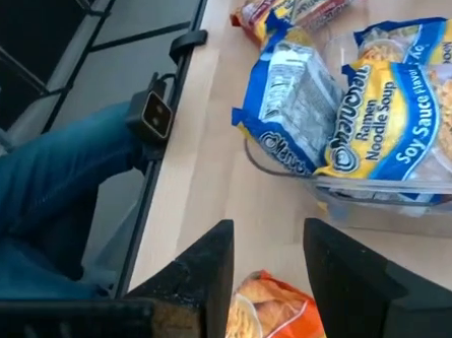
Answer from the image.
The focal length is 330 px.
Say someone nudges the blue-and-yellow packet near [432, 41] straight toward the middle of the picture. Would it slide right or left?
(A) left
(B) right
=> A
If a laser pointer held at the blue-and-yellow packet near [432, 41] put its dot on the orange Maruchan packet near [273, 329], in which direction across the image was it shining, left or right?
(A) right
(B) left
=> B
